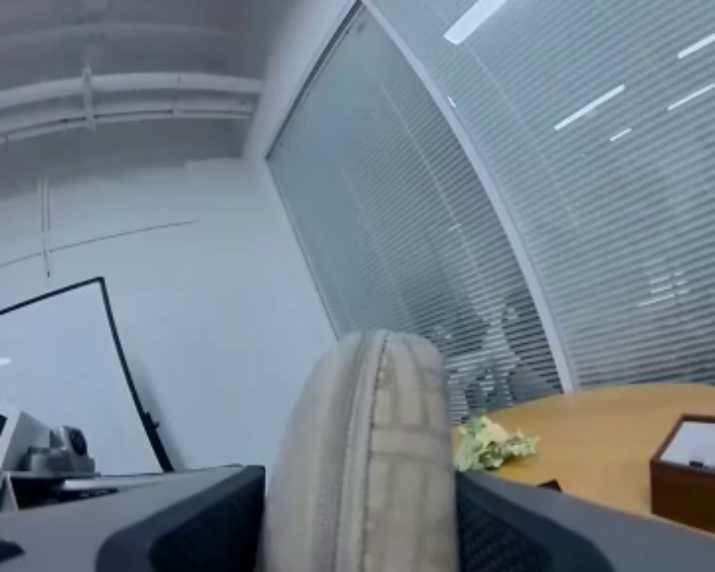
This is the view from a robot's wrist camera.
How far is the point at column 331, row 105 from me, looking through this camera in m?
1.31 meters or so.
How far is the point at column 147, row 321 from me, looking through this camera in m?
1.36 meters or so.
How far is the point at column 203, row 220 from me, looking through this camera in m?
1.72 meters or so.
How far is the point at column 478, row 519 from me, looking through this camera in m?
0.06 meters or so.
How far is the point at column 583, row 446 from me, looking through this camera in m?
0.48 meters or so.
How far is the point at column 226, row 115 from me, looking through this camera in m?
1.74 meters or so.
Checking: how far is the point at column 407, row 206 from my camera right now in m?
It's 1.13 meters away.
